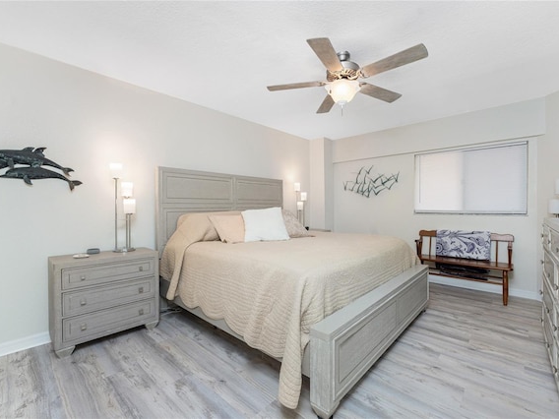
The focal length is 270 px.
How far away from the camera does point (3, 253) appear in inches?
85.4

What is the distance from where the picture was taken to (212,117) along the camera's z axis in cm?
354

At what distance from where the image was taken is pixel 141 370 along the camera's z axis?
6.29 feet

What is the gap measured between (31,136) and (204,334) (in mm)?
2255

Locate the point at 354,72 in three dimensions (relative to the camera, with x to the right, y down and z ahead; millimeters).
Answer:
(584, -1062, 2047)

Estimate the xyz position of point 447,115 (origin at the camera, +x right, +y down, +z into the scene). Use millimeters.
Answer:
(2376, -1330, 3716)

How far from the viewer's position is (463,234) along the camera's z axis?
11.8 feet

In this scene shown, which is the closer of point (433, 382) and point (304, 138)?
point (433, 382)

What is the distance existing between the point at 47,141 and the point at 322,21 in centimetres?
246

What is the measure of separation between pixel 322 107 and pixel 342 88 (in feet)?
1.76

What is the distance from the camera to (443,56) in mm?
2226

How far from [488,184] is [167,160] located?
4206mm

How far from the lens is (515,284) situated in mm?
3380

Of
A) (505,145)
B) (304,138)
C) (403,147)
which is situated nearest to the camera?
(505,145)

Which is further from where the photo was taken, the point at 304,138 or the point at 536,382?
the point at 304,138

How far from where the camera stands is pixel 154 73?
2597 millimetres

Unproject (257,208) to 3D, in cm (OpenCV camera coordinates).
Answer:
(-33, -2, 400)

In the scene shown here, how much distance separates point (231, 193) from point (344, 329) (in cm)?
258

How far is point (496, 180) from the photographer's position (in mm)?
3537

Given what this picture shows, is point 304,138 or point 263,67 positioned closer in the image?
point 263,67

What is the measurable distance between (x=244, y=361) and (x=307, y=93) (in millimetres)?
2693

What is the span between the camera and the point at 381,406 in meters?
1.55

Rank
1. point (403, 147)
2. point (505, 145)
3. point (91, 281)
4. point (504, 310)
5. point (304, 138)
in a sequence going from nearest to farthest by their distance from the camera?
1. point (91, 281)
2. point (504, 310)
3. point (505, 145)
4. point (403, 147)
5. point (304, 138)
